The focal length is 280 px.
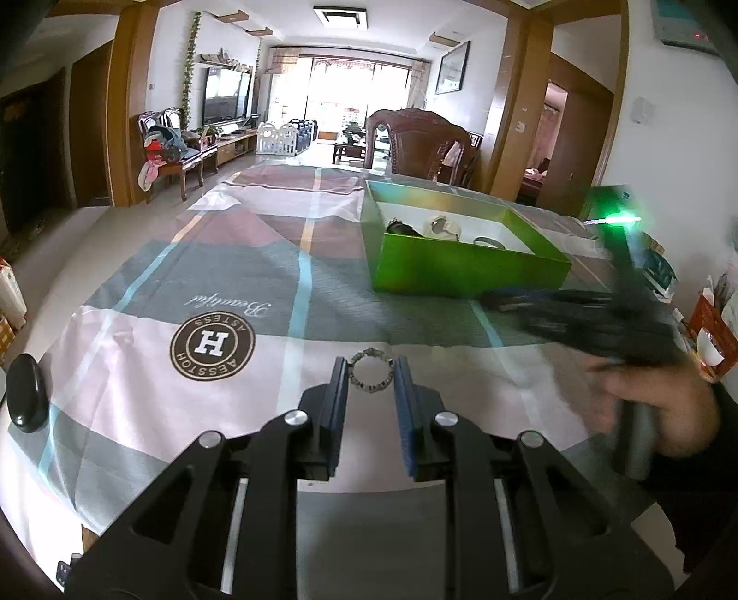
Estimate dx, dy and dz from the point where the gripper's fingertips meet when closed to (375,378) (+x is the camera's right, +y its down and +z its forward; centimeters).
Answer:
(0.3, 0.5, -0.3)

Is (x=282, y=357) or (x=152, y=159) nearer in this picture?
(x=282, y=357)

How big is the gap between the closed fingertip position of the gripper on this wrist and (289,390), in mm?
99

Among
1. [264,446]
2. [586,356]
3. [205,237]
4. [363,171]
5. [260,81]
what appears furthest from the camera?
[260,81]

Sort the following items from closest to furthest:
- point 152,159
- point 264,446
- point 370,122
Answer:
point 264,446 < point 370,122 < point 152,159

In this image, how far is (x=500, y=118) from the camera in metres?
1.889

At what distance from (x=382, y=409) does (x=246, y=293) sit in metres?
0.181

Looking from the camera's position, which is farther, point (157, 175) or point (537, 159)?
point (537, 159)

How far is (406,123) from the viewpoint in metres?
1.004

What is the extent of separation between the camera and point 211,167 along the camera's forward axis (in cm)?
306.5

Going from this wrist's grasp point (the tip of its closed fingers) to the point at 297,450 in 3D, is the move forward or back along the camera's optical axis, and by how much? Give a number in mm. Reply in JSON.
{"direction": "back", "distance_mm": 61}

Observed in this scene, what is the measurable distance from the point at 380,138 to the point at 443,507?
124.0 cm

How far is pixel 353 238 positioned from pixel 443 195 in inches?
7.11

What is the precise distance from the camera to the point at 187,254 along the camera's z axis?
0.316 m

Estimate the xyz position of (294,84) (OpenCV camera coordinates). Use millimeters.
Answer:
(-1518, -4193, 4444)

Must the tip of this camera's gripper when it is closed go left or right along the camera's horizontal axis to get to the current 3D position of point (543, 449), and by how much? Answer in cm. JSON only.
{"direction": "right", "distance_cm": 4.8}

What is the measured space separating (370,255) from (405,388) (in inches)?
10.01

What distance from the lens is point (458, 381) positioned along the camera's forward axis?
231 millimetres

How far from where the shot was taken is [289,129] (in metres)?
4.084

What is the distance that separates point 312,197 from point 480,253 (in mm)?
369

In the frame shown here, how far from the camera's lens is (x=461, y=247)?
285mm

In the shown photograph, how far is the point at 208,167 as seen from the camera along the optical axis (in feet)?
9.976

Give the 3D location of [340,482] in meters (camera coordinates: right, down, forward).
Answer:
(-0.018, 0.120, 0.150)

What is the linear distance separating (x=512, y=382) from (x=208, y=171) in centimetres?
403.0

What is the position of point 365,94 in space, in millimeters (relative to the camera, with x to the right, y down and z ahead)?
(-87, -3996, 4725)

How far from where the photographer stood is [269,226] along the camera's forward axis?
0.398 meters

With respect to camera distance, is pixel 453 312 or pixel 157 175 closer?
pixel 453 312
